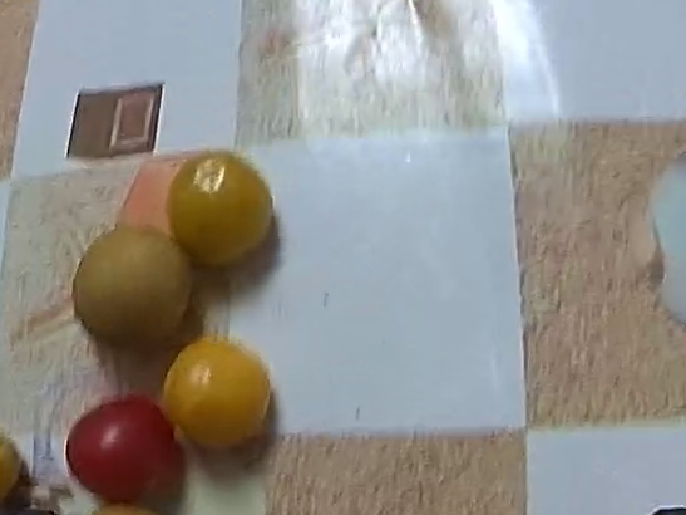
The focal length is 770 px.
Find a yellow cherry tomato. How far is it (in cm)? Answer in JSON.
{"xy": [220, 393], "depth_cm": 14.9}
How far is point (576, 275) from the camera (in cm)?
15.8
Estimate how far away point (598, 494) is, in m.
0.148
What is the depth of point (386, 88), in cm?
17.4
